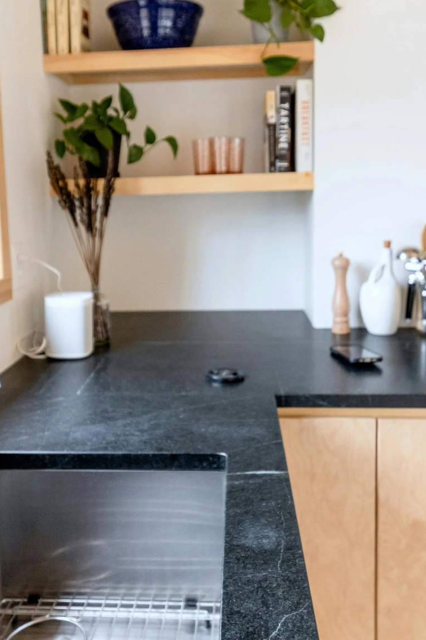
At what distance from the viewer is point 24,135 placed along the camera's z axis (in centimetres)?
203

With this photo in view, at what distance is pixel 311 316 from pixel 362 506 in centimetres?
78

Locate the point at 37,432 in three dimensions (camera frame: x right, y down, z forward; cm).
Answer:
(-33, 21, 140)

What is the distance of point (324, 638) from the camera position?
1.71 meters

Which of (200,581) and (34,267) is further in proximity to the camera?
(34,267)

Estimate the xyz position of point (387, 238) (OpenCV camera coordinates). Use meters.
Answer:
(0.50, -0.24, 2.19)

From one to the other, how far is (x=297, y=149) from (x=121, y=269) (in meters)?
0.74

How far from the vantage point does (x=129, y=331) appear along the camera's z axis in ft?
7.55

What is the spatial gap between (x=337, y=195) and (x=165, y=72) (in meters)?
0.69

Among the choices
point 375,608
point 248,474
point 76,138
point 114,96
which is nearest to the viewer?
point 248,474

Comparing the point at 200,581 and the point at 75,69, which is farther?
the point at 75,69

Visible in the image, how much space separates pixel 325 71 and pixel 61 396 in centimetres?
118

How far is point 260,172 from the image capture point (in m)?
2.48

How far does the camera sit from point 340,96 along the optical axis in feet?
6.95

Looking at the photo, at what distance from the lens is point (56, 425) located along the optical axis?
1451 millimetres

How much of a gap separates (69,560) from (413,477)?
29.5 inches

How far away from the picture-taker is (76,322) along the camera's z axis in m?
1.95

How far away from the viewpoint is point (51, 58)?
2.16m

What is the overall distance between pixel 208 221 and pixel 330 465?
1.12 metres

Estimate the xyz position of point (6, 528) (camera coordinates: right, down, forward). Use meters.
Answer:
(-0.37, 0.37, 1.34)

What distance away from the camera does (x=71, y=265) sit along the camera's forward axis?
8.08ft

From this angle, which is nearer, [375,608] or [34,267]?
[375,608]

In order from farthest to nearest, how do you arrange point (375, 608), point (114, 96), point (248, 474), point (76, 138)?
point (114, 96)
point (76, 138)
point (375, 608)
point (248, 474)
